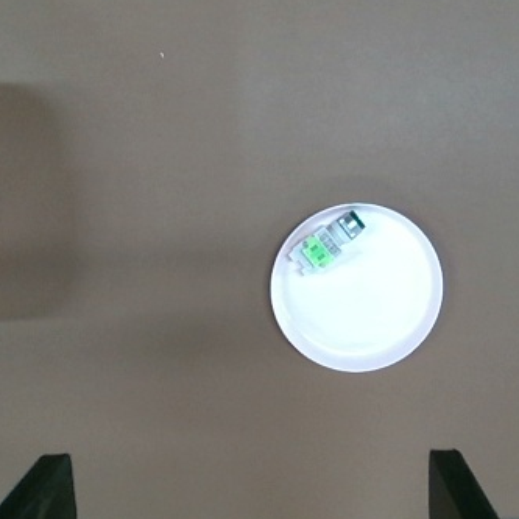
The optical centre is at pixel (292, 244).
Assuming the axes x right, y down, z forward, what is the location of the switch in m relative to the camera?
(0.036, 0.002, 0.630)
